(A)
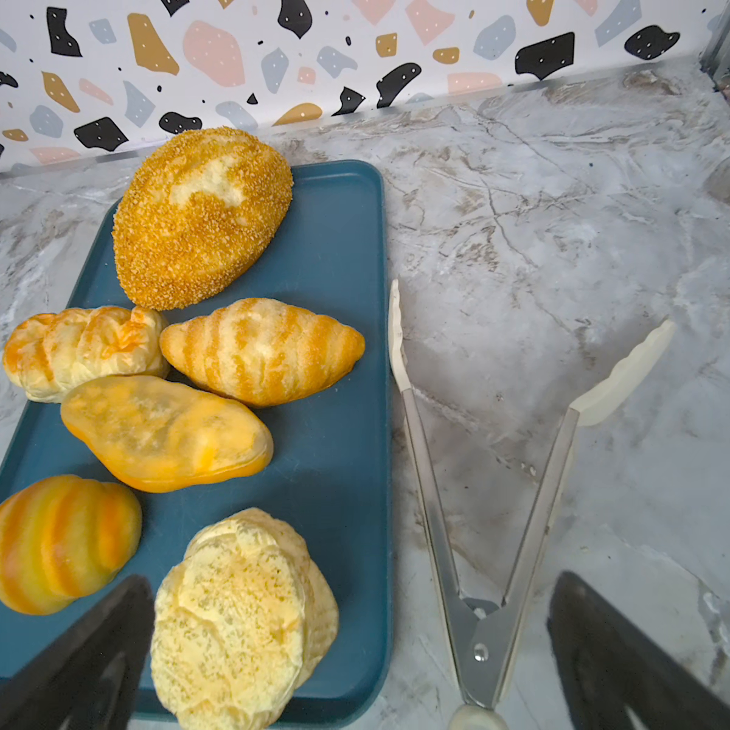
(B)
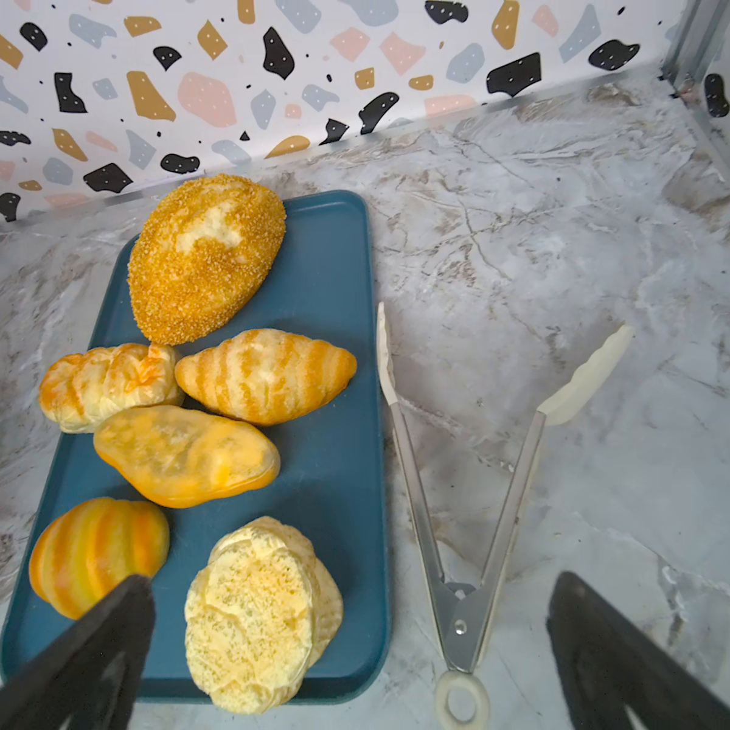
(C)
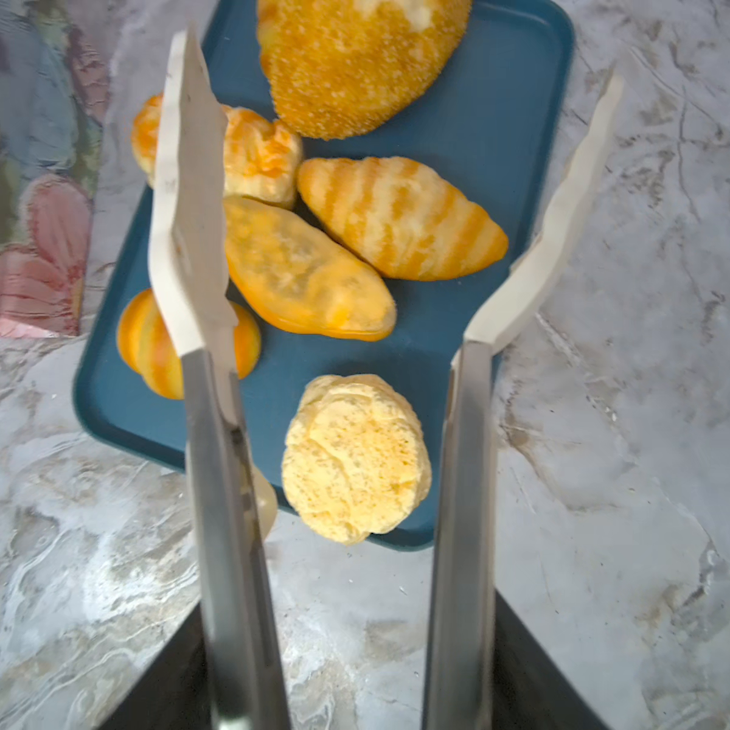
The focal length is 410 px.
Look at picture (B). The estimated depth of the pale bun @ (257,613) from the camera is 0.211 metres.
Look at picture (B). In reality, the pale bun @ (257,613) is 0.079 metres wide.
